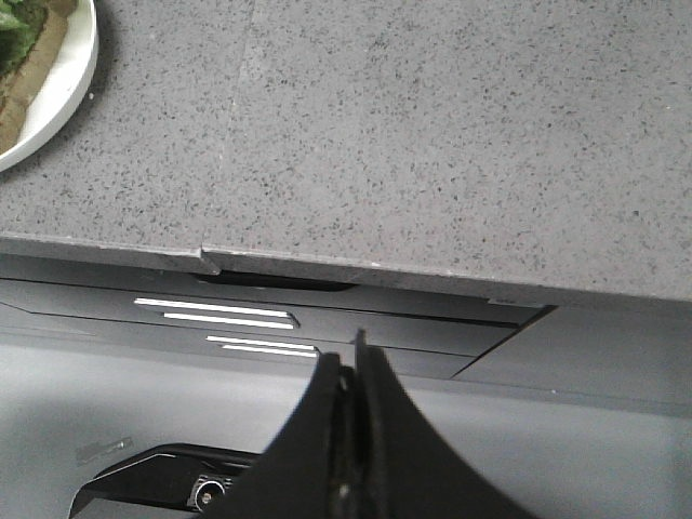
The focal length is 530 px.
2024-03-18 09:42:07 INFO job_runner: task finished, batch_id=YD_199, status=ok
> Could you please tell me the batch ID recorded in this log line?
YD_199
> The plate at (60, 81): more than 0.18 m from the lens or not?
yes
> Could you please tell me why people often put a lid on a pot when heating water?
A lid traps heat and steam, so the water boils faster and uses less energy.
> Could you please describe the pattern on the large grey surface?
Fine dark speckles
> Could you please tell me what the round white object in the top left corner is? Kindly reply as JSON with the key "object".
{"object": "plate"}
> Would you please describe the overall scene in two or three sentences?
The photo looks down at a grey stone-like surface with a straight front edge, with part of a plate of food at the upper left. Below the edge are smooth grey surfaces with some bright, narrow strips. A dark, pointed gripper reaches in from the bottom, with a black and silver part to its left.
